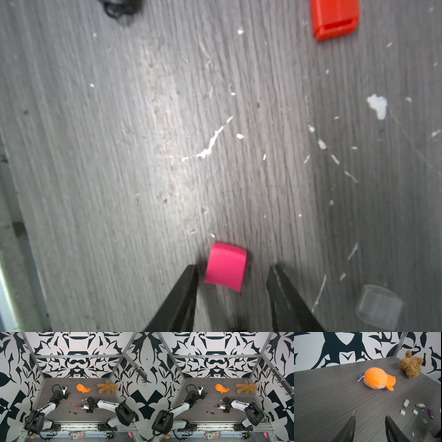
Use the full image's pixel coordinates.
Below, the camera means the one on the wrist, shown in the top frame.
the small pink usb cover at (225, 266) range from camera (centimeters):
8.9
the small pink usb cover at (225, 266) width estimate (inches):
0.7
